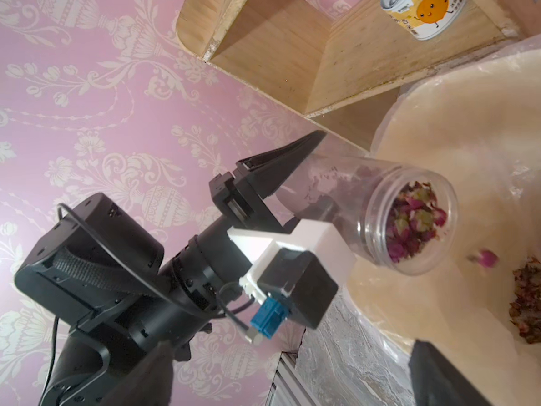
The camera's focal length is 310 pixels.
Of the bin at (513, 118) and the jar at (395, 221), the more remote from the camera is the bin.
Comparing how far the point at (103, 103) and the point at (46, 281) are from the camera, the nearer is the point at (46, 281).
The vector from the jar at (395, 221) to the bin at (513, 118) has a length of twenty centimetres.
Measured from the camera, the point at (508, 17) is twenty-four centimetres away.
A straight line from the point at (508, 17) to the point at (46, 281) would be thirty-nine centimetres long.
